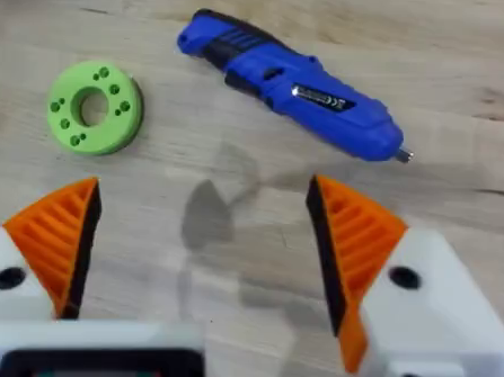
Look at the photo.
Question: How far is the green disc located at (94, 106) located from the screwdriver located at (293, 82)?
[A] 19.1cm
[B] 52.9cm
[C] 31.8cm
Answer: [A] 19.1cm

